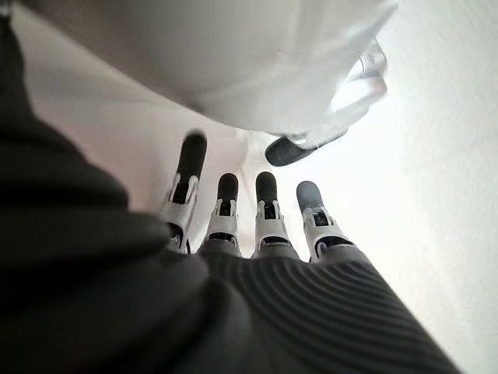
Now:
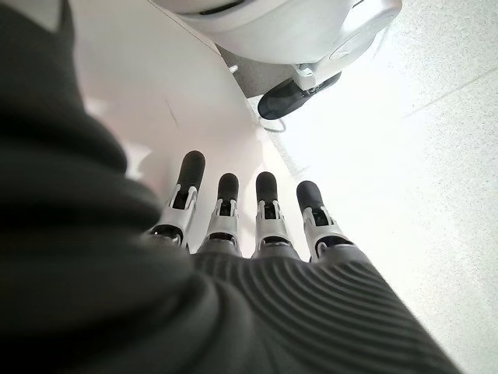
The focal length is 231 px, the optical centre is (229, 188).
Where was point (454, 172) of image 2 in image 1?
[448, 226]
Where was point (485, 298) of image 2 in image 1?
[470, 338]
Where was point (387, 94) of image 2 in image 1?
[392, 152]
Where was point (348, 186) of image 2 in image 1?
[351, 232]
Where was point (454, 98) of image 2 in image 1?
[453, 160]
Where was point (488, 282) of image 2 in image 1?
[473, 324]
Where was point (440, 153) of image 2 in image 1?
[437, 208]
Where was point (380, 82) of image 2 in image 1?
[385, 140]
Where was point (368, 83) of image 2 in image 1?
[374, 140]
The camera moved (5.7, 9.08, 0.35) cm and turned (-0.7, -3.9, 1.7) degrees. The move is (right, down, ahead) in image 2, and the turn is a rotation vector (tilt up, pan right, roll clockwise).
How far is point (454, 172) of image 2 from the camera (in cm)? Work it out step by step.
Same point in image 1: (448, 226)
Lens distortion: small
With the camera's turn undone = (448, 226) rotated by (0.7, 3.9, -1.7) degrees = (481, 219)
Parallax in y = 219 - 172 = 47 px
Pixels from centre = 219 - 188 = 31 px
Depth = (focal length * move down - pixels from centre * move ahead) / parallax = (231 * 9.08 - 31 * 0.35) / 47 = (2097.48 - 10.85) / 47 = 2086.63 / 47 = 44.4 cm
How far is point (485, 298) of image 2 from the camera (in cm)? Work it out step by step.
Same point in image 1: (470, 338)
Lens distortion: too large to triangulate
Estimated depth: about 48.8 cm
